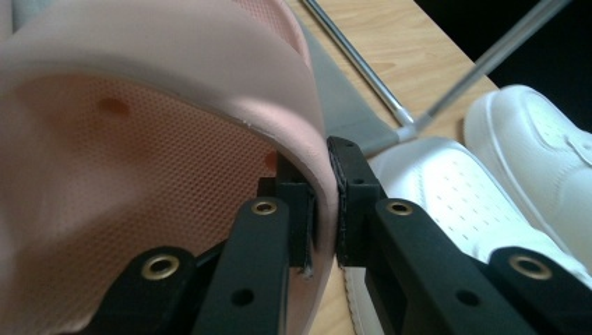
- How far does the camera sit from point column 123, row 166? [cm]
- 12.7 cm.
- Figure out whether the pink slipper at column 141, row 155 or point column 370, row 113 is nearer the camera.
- The pink slipper at column 141, row 155.
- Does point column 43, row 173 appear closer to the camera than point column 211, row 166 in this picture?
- Yes.
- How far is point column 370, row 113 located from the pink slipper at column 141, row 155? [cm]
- 18.2 cm.
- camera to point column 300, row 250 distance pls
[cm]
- 8.2 cm.
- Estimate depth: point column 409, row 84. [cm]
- 30.6 cm.
